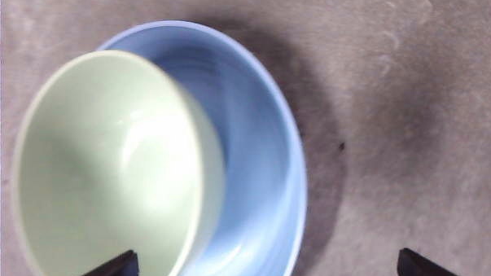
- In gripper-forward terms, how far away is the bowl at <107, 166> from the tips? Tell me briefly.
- 13.6 centimetres from the fingertips.
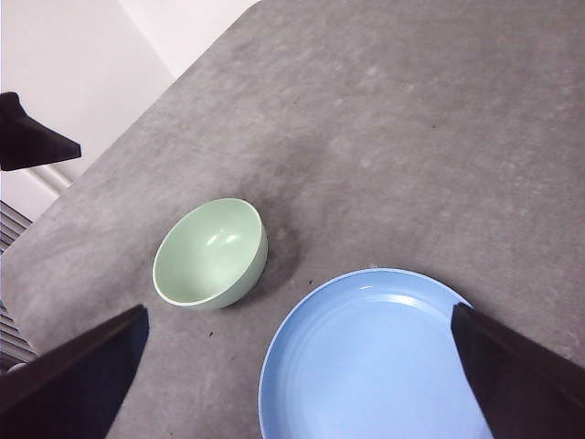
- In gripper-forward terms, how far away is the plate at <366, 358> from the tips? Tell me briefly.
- 18.9 centimetres from the fingertips.
